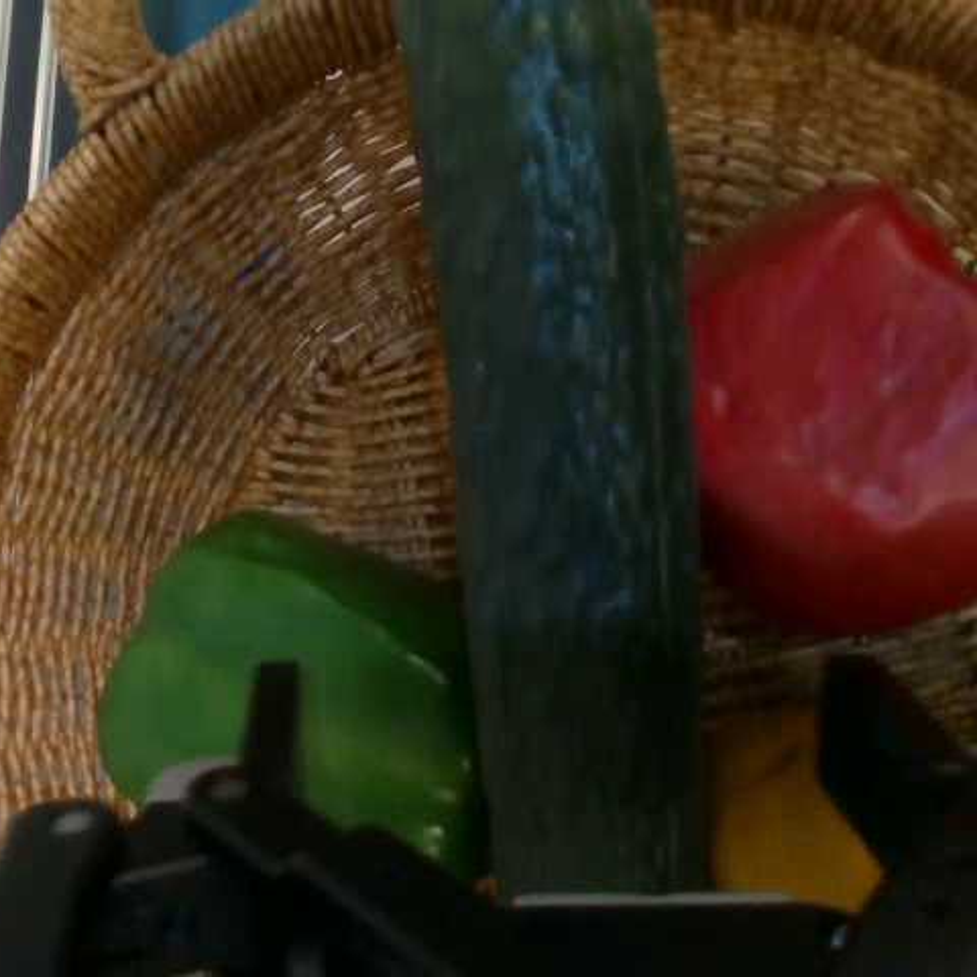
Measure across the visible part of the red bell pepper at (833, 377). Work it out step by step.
Actual size ≈ 7.6 cm
Edge pixels: (833, 188), (833, 634)
Apparent size = 634 - 188 = 446 px
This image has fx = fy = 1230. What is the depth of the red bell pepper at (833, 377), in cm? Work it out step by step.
Depth = focal length * actual size / apparent size = 1230 * 7.6 / 446 = 21.0 cm
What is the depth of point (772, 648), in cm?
25.9
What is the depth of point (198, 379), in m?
0.292
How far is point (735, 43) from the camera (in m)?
0.234
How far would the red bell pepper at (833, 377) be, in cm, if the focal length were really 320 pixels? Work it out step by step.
Depth = focal length * actual size / apparent size = 320 * 7.6 / 446 = 5.5 cm
